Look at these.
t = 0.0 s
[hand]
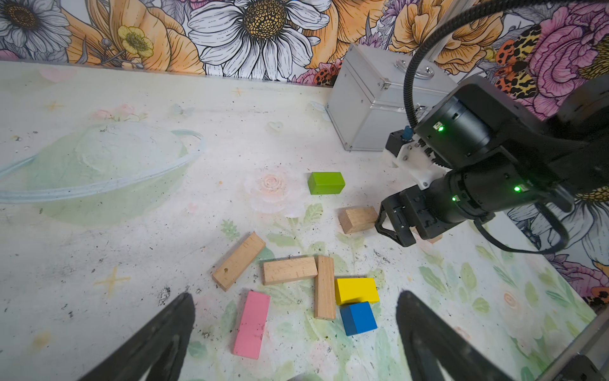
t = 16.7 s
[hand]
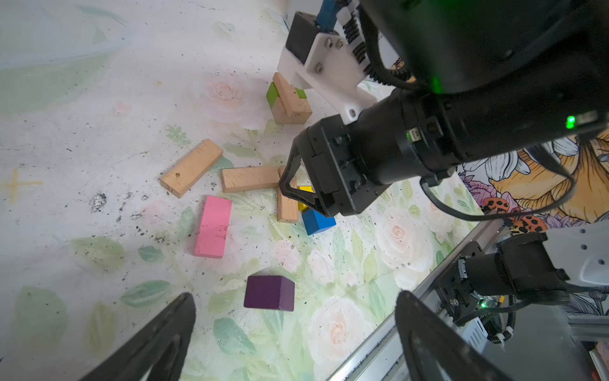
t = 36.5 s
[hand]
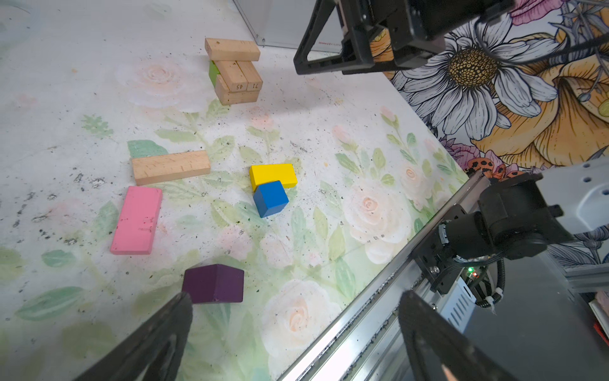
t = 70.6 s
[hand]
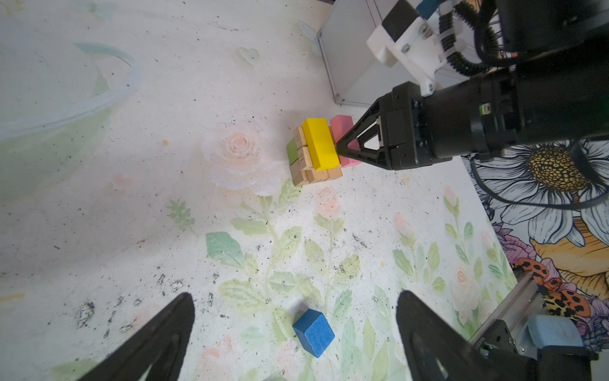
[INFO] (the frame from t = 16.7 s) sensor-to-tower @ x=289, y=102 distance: 32.8 cm.
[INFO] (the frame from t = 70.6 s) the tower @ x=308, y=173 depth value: 28.5 cm.
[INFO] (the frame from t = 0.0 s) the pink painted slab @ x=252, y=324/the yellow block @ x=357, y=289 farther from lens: The yellow block.
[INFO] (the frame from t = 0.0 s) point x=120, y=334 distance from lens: 22.2 cm.
